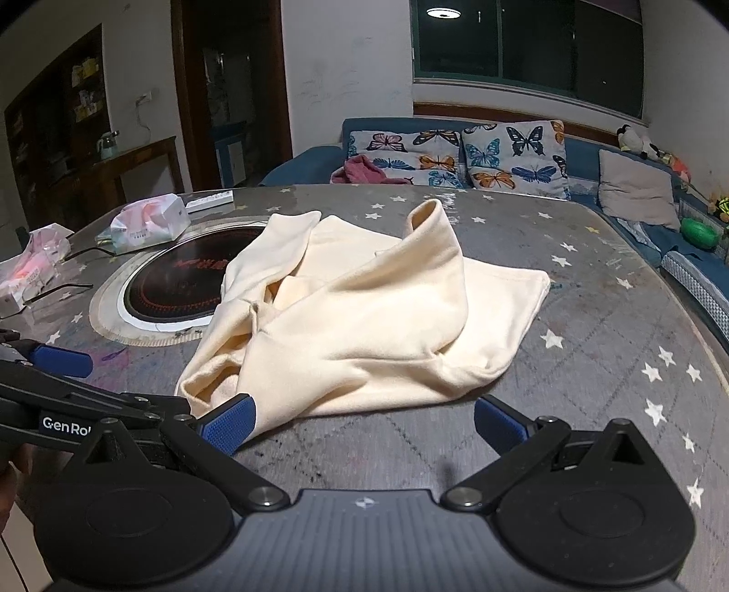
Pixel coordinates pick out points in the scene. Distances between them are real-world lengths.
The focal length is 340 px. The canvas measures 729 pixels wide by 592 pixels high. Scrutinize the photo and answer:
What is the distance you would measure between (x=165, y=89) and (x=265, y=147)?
164.2cm

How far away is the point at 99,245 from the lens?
1.624 feet

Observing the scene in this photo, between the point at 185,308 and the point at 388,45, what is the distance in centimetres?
201.1

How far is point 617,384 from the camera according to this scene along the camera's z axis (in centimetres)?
20.3

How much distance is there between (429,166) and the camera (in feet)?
5.413

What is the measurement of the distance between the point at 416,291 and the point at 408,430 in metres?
0.110

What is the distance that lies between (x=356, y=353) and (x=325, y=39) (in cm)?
214.7

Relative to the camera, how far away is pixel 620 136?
1.538 m

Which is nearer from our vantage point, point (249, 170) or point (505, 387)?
point (505, 387)

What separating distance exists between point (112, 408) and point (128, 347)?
0.208m

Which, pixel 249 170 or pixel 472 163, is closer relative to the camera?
pixel 472 163

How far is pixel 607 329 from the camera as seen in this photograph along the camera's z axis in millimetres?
255

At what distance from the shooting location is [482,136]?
5.174 feet

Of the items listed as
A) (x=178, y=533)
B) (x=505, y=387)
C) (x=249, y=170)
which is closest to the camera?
(x=178, y=533)

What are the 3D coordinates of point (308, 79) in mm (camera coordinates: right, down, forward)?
(-347, -1453, 1697)

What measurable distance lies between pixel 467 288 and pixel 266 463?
223 millimetres

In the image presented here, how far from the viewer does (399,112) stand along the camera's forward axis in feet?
5.825

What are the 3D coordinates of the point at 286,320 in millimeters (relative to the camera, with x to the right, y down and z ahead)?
(-50, 4, 212)

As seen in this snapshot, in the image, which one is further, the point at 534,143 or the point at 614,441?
the point at 534,143

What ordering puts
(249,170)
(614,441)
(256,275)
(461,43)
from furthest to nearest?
(249,170) > (461,43) > (256,275) > (614,441)

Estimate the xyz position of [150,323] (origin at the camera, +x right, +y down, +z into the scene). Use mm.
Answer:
(-222, 9, 299)

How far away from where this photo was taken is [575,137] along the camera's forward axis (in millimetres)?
1670

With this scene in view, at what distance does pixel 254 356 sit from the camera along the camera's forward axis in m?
0.191
